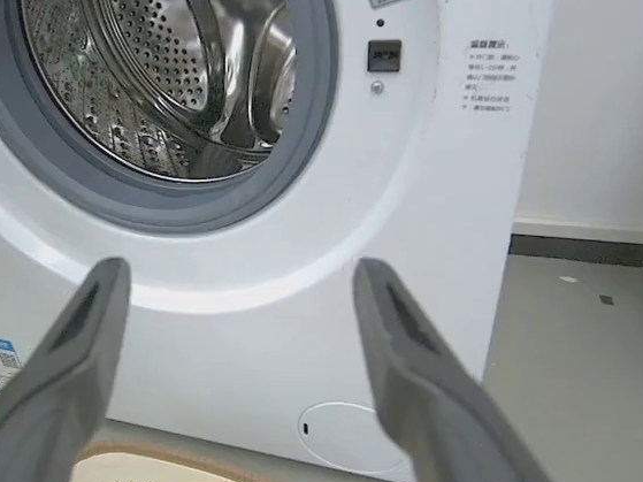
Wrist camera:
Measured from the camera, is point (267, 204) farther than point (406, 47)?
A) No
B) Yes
B
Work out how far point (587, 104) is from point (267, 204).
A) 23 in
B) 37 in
A
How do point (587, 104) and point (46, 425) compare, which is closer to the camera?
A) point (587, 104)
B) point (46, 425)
B
